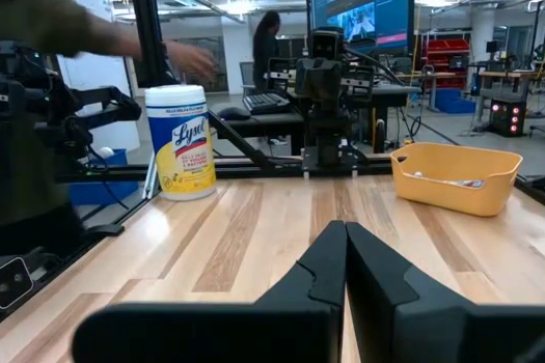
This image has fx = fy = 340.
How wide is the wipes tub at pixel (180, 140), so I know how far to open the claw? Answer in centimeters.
10.7 cm or so.

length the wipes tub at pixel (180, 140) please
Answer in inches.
About 8.5 in, I think.

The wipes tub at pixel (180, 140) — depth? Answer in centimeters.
About 61.4 cm.

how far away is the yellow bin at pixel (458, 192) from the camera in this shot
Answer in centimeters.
Approximately 54.8 cm.

